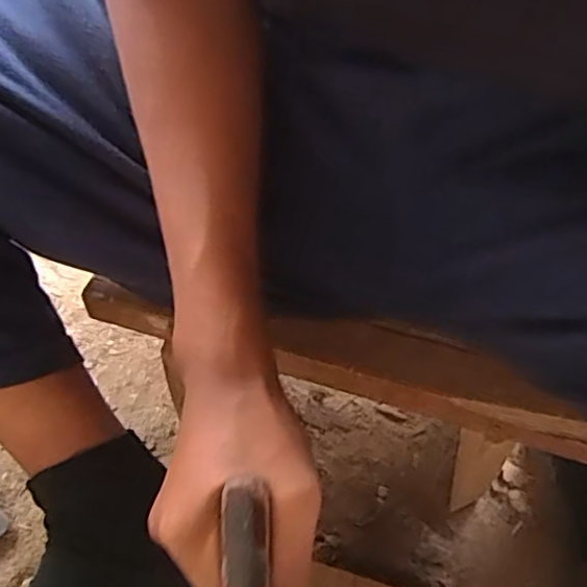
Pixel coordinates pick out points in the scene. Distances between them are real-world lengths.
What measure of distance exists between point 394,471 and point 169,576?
0.200 metres

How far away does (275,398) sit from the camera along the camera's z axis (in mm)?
292

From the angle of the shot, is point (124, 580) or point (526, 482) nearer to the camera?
point (124, 580)

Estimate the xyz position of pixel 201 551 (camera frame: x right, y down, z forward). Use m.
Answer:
(-0.038, 0.108, 0.263)

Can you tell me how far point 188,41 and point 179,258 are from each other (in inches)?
3.62

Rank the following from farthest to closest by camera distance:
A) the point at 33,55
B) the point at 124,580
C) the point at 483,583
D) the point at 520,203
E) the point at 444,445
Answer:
the point at 444,445 → the point at 483,583 → the point at 124,580 → the point at 33,55 → the point at 520,203

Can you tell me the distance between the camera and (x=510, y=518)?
490 millimetres

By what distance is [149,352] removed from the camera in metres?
0.575

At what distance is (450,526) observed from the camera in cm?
48.6

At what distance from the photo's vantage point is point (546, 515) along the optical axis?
1.574 feet

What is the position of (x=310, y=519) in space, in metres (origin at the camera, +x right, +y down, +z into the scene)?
(0.007, 0.095, 0.270)

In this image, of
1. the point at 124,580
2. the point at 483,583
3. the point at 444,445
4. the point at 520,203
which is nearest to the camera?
the point at 520,203

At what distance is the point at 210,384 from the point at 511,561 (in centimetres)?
30.1

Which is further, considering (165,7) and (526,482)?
(526,482)

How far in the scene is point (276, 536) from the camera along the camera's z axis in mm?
266

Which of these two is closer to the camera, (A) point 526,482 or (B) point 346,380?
(B) point 346,380

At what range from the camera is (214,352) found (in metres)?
0.292

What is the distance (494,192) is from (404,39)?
0.247 ft

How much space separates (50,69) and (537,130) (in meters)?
0.234

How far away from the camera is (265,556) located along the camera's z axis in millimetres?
263

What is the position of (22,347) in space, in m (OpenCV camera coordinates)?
(-0.165, 0.033, 0.385)

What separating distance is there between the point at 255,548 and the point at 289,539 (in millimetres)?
15

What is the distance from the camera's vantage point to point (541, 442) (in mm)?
407
